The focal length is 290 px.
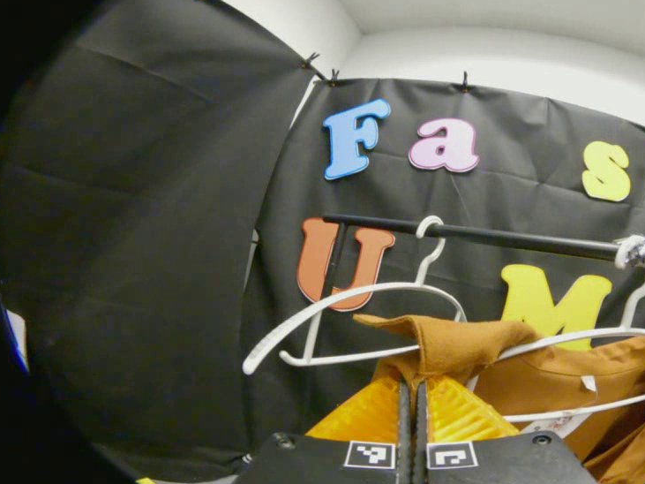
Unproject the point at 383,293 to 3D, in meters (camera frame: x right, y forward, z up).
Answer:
(0.161, 0.742, -0.160)

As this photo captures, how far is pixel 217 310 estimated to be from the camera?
33.11 inches

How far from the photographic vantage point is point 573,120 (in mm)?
542

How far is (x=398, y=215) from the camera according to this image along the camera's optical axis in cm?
76.9

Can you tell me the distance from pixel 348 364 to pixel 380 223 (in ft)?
1.908

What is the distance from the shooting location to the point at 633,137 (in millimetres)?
415

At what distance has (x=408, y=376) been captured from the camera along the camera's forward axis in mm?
120

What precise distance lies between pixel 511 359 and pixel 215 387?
988 mm

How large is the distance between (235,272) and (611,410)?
93.5 cm

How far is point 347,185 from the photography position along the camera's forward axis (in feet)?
2.837

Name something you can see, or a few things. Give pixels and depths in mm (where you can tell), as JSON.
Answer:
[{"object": "empty white hanger", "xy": [347, 318]}, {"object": "brown garment", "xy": [461, 344], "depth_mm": 130}, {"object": "rail", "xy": [558, 248], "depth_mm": 173}]

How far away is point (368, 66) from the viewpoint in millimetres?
1443

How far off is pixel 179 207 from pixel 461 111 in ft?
2.992

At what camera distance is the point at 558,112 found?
57.2 centimetres

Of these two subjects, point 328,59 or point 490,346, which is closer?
point 490,346

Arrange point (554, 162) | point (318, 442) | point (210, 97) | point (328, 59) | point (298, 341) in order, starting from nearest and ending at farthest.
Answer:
point (318, 442) → point (554, 162) → point (210, 97) → point (298, 341) → point (328, 59)

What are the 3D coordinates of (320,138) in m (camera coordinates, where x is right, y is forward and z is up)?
(-0.027, 0.932, 0.405)

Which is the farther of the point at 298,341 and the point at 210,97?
the point at 298,341
